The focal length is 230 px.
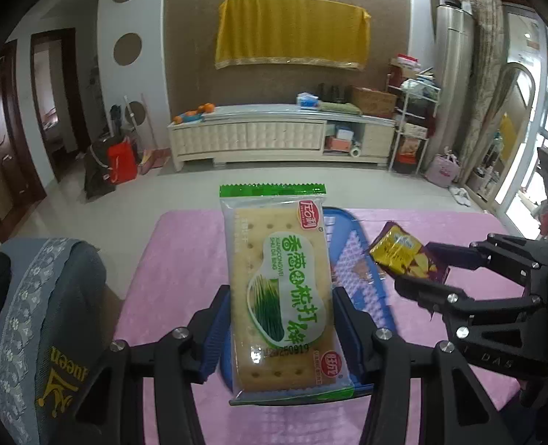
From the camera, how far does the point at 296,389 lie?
86 millimetres

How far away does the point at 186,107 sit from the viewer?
1.553 metres

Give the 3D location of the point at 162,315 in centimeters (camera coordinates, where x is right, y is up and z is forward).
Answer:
(-18.3, -14.9, 31.0)

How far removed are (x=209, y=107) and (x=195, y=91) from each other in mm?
335

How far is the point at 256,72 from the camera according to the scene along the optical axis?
141.4 cm

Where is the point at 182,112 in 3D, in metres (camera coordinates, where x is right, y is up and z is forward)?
(-0.756, 0.906, 1.578)

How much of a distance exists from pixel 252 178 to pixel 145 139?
106.3 cm

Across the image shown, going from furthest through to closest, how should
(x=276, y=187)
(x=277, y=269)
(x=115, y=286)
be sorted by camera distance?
(x=115, y=286) > (x=276, y=187) > (x=277, y=269)

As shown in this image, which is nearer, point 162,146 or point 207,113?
point 207,113

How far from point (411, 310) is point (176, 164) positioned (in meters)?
1.642

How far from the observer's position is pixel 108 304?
20.32 inches

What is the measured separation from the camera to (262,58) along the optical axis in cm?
128.1

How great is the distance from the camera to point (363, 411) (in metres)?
0.199

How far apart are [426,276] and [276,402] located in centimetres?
13.2

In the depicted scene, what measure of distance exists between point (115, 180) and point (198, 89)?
946mm

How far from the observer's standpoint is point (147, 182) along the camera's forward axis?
57.02 inches

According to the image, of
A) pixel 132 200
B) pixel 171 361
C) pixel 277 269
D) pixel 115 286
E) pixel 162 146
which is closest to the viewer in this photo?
pixel 171 361

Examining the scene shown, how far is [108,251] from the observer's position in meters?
0.953

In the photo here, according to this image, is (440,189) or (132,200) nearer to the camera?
(132,200)

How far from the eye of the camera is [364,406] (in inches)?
8.06

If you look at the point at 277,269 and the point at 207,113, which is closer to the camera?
the point at 277,269

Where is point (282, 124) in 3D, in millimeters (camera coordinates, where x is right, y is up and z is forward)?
(56, 655, 1392)
